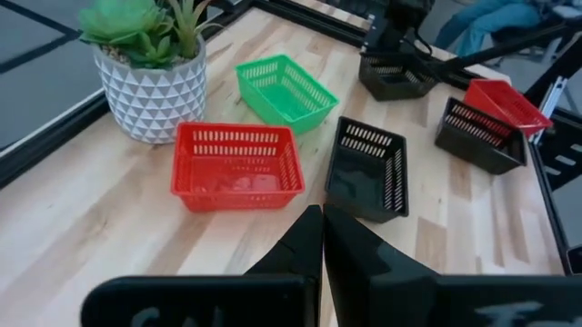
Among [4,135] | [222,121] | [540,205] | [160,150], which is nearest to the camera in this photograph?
[160,150]

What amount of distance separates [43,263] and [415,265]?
0.38 m

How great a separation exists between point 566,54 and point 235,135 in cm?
72.6

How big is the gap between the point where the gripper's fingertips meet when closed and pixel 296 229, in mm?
29

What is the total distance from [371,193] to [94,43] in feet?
1.34

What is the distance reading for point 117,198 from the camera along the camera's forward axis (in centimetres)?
35.9

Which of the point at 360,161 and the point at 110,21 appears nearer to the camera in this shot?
the point at 110,21

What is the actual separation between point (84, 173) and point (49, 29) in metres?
2.23

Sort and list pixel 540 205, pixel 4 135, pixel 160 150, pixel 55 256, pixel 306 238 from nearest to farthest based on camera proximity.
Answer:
pixel 306 238 < pixel 55 256 < pixel 160 150 < pixel 540 205 < pixel 4 135

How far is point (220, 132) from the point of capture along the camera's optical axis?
40.1cm

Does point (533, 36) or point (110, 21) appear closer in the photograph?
point (110, 21)

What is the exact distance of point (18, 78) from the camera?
5.222 ft

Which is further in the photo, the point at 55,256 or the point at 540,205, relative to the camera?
the point at 540,205

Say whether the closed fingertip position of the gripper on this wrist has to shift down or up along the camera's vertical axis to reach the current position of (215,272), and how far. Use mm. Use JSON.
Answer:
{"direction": "down", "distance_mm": 101}

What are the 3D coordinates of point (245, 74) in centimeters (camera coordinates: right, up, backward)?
(-8.3, 16.0, -50.9)

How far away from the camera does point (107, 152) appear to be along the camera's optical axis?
39.6cm

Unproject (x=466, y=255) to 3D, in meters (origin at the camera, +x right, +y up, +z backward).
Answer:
(0.248, -0.128, -0.418)

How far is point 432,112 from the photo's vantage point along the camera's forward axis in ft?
2.09

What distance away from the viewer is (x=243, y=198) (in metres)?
0.35

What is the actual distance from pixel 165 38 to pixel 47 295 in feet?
0.96

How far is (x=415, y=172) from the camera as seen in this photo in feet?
1.66

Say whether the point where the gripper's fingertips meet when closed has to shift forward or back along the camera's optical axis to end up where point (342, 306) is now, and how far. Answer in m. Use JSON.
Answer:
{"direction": "back", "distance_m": 0.030}

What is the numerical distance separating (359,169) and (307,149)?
0.09m

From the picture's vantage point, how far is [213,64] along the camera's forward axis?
0.57 metres

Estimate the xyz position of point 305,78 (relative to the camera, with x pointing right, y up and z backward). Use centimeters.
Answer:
(2.0, 15.7, -52.6)

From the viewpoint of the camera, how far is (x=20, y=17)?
1910mm

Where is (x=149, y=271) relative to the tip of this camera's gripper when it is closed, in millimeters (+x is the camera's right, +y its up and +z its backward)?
(-166, -94, -207)
